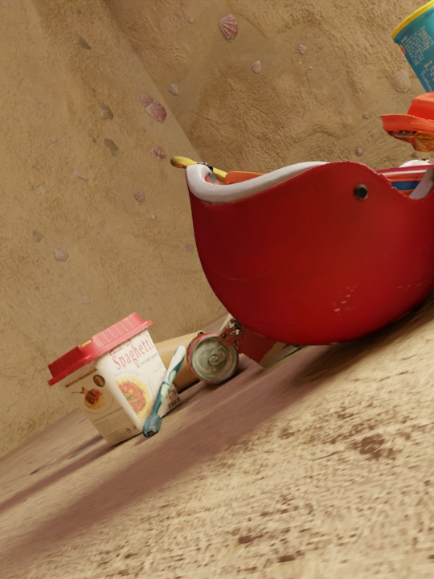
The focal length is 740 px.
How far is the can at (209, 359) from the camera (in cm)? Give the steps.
Edges: (186, 359), (239, 359)
Actual size across the line of sight: about 6.5 cm
Size in the image = 239 - 186 = 53 px
Depth = focal length * actual size / size in the image = 740 * 6.5 / 53 = 90.8 cm
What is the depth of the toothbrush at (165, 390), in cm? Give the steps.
Edges: (185, 347), (147, 437)
Actual size across the line of sight: about 11.3 cm
Size in the image = sqrt((185 - 147)^2 + (437 - 347)^2) = 98 px
Depth = focal length * actual size / size in the image = 740 * 11.3 / 98 = 85.3 cm
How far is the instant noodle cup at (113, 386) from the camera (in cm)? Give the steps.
Edges: (49, 383), (151, 322)
Actual size across the line of sight: about 14.4 cm
Size in the image = sqrt((151 - 49)^2 + (383 - 322)^2) = 119 px
Depth = focal length * actual size / size in the image = 740 * 14.4 / 119 = 89.5 cm
